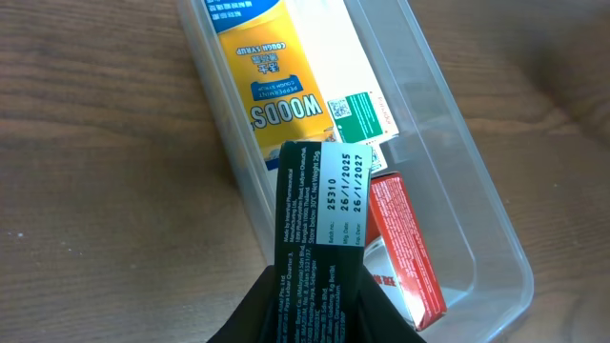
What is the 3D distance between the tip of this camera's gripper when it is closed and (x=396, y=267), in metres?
0.110

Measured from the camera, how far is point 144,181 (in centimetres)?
21.2

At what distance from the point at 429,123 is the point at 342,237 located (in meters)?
0.269

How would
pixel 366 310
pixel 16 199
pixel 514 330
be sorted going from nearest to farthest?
1. pixel 366 310
2. pixel 16 199
3. pixel 514 330

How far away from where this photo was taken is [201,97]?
0.789 feet

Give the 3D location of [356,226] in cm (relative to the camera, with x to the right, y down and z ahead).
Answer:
(1.2, 1.3, 7.4)

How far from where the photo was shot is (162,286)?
0.201 meters

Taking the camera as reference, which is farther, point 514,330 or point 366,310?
point 514,330

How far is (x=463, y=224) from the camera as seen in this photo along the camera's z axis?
0.291 m

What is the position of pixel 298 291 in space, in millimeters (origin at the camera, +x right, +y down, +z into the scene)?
(-2, 28, 73)

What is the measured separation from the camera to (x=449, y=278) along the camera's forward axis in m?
0.272

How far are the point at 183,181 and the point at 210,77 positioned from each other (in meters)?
0.079

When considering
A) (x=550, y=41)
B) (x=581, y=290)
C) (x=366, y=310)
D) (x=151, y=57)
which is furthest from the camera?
(x=550, y=41)

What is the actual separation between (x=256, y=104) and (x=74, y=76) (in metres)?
0.141

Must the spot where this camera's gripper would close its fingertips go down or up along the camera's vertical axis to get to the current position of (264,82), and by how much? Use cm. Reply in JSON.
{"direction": "up", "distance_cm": 8.7}

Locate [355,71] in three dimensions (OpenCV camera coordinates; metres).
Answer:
(0.035, -0.073, 0.224)

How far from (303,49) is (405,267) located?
15.4 cm

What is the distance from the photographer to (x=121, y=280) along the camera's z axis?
0.194 meters

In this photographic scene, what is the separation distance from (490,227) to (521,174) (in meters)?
0.082

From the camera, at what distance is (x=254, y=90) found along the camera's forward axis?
181 mm

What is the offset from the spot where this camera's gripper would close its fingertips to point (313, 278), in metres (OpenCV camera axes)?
(0.002, -0.009, -0.023)

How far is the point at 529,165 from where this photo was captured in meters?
0.341

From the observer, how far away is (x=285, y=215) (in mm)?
75

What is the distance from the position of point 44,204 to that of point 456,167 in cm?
33.2

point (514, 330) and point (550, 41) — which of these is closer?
point (514, 330)

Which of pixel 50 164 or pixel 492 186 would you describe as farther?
pixel 492 186

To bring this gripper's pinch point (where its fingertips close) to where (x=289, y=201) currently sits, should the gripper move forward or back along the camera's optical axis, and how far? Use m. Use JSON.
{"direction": "back", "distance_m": 0.021}
